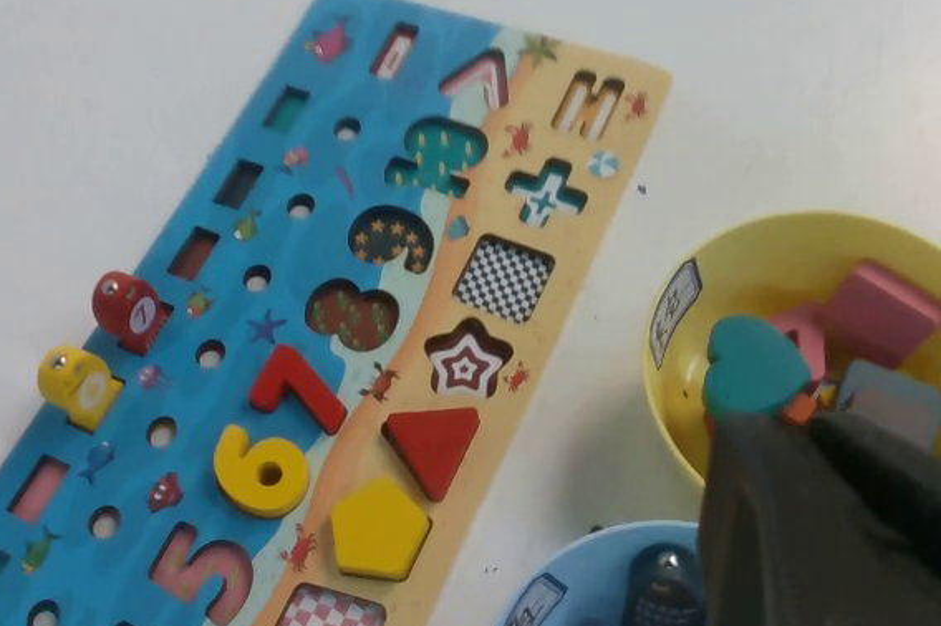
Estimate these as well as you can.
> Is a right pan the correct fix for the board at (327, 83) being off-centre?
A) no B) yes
A)
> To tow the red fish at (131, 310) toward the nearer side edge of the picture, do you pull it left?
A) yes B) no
A)
